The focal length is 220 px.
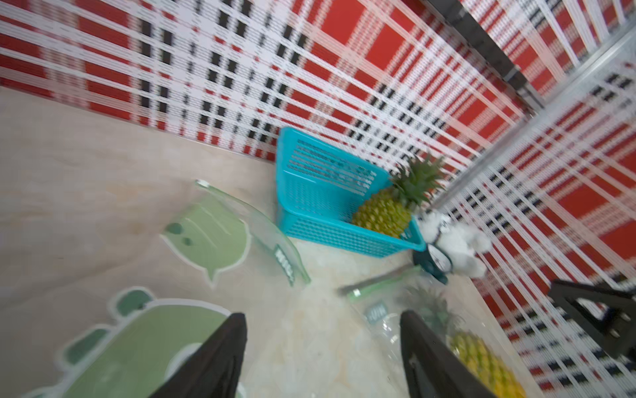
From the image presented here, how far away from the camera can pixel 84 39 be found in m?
0.37

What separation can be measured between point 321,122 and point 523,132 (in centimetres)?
65.7

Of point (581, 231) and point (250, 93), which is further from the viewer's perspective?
point (581, 231)

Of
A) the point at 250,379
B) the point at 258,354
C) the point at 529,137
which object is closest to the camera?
the point at 250,379

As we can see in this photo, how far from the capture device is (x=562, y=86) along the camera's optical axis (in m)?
0.64

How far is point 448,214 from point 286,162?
27.58 inches

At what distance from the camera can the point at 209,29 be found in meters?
0.40

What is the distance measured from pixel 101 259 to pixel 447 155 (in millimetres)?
893

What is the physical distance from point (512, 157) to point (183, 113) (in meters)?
0.98

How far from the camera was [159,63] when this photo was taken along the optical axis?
42.2 cm

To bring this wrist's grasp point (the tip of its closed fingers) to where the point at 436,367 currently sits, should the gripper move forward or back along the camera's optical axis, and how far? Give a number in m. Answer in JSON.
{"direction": "back", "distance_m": 0.028}

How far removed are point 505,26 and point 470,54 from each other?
78mm

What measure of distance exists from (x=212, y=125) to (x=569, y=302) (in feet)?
2.29

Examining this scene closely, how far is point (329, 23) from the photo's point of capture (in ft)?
1.43

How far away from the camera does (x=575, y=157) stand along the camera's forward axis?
62.1 cm

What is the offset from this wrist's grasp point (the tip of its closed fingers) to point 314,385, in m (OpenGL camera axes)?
(-0.010, -0.198, -0.218)

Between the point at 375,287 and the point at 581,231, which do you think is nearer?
the point at 375,287

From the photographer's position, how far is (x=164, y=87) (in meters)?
0.45

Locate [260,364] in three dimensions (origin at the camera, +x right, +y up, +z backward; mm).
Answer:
(-82, -209, -298)

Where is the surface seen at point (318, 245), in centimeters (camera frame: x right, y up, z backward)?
(-0.6, -10.0, -48.8)

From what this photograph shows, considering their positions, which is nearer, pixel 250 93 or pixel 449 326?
pixel 449 326

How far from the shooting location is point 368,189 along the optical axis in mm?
683

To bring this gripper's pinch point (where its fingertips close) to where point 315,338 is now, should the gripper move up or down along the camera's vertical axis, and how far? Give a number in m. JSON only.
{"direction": "down", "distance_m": 0.160}

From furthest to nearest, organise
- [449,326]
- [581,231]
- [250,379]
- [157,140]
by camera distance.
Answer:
[581,231]
[157,140]
[449,326]
[250,379]

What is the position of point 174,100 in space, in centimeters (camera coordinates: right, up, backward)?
(-31.4, 19.2, -47.6)

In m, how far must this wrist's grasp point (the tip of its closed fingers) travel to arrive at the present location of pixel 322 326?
0.32

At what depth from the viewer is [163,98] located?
0.47 meters
